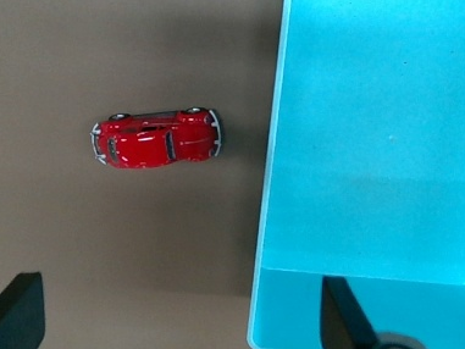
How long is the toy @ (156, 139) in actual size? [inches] ~4.6 in
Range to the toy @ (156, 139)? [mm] ~400 mm
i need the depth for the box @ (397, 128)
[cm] ~42.4 cm
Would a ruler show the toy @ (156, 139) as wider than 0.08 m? nope
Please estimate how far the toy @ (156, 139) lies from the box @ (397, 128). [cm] ~21.4 cm
